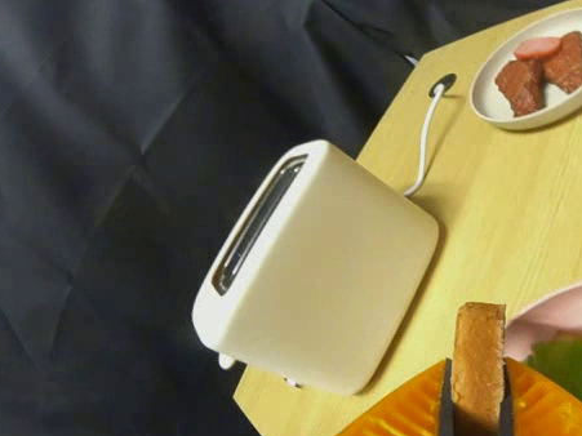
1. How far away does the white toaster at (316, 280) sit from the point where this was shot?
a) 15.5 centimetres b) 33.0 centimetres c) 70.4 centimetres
b
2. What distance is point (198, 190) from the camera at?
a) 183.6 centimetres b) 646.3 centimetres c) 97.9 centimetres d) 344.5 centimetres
c
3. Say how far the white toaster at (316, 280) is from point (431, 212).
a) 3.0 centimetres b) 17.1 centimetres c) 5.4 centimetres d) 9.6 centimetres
b
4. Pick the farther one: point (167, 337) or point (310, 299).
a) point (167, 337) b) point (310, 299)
a
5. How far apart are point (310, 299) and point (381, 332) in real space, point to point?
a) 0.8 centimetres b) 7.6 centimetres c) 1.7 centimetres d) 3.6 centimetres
b
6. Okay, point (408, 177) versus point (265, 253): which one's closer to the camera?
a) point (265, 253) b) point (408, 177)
a
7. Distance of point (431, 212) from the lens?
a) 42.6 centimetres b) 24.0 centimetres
a
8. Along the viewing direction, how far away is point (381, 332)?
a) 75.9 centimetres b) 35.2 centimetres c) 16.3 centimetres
b
